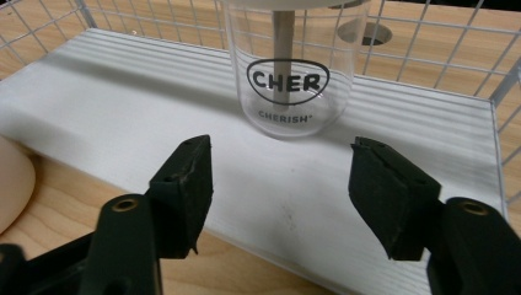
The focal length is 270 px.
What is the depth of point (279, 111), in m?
0.143
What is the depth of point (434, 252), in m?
0.070
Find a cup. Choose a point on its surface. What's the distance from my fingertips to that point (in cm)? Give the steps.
Where the fingertips would meet: pixel (281, 162), depth ≈ 11.2 cm
Cup: pixel (295, 37), depth ≈ 11.0 cm
Forward = object depth - fingertip depth = 11.0 - 11.2 = -0.2 cm
Right of the fingertips ≈ 0.6 cm
Down from the fingertips ≈ -5.2 cm
Distance = sqrt(forward^2 + right^2 + down^2) = sqrt((-0.2)^2 + 0.6^2 + (-5.2)^2) = 5.2 cm
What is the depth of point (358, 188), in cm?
9.7
